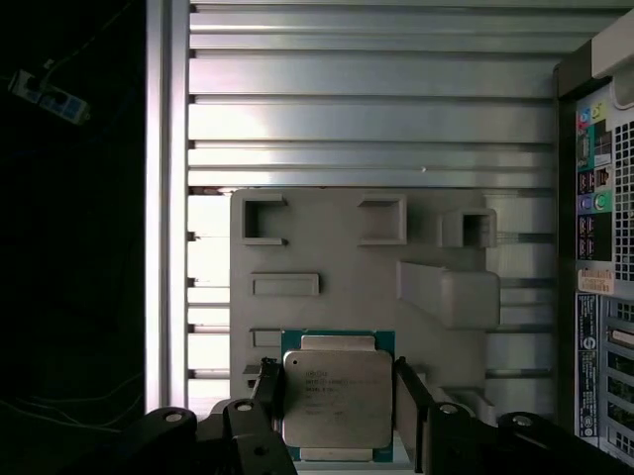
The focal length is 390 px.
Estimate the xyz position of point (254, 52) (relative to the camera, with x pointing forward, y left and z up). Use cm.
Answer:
(33.8, 5.3, 16.7)

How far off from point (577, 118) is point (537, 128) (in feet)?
0.096

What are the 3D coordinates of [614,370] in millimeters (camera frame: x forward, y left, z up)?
(305, -235, -99)

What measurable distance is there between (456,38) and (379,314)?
0.813 ft

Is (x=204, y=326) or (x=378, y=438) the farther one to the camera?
(x=204, y=326)

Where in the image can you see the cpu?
(337, 395)

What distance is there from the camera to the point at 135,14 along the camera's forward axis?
1163mm

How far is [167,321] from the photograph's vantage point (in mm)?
339

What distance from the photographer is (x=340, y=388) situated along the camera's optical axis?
0.149 metres

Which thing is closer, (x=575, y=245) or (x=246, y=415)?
(x=246, y=415)

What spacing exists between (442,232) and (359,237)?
0.069 meters

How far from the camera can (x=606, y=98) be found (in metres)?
0.288

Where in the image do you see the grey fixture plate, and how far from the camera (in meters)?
[337,258], 0.331 meters

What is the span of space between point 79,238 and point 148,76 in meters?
0.997

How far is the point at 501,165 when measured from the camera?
0.338 metres

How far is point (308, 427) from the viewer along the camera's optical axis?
0.491ft

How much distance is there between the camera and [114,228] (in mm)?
1160

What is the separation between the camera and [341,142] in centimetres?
33.9
